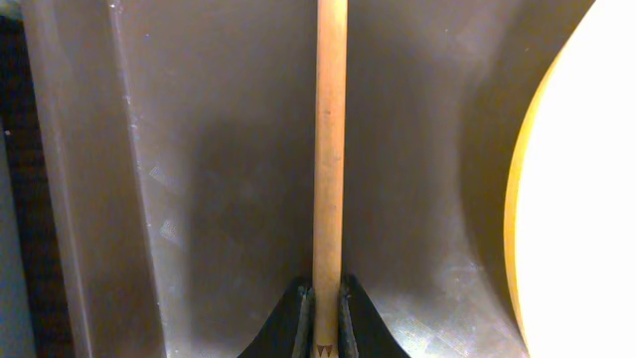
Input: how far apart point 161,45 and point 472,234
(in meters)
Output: about 0.108 m
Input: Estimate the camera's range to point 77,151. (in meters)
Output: about 0.083 m
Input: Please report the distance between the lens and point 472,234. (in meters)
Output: about 0.097 m
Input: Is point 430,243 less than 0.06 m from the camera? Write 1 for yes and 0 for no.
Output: 0
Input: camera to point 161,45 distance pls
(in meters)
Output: about 0.094 m
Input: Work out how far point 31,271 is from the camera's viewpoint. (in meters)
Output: about 0.082 m
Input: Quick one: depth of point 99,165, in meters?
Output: about 0.086 m
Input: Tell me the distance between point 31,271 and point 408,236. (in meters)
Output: about 0.102 m
